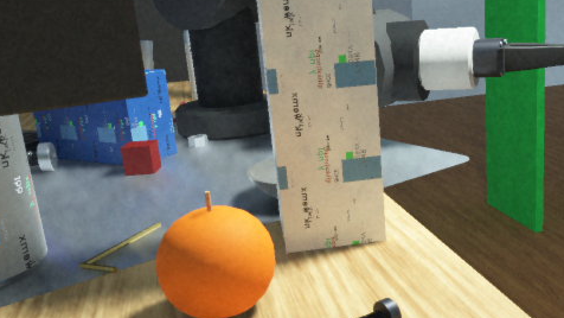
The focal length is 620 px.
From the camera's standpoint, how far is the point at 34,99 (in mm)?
195

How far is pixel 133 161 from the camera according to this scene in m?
0.621

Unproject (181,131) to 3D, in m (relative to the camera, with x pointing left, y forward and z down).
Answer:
(0.121, 0.773, -0.034)

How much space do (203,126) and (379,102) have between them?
0.233m

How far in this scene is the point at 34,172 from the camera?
67.8 cm

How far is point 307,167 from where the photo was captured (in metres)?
0.379

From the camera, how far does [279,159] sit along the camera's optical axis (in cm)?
37.6

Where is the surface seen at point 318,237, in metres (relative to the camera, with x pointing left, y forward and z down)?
(-0.023, 0.390, 0.050)

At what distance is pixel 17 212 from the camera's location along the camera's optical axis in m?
0.392

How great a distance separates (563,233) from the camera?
91.80 inches

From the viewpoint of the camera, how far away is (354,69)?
366 millimetres

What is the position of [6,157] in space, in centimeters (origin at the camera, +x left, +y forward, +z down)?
(16.2, 38.5, -0.1)

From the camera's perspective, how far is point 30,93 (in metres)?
0.194

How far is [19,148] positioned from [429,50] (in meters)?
0.378
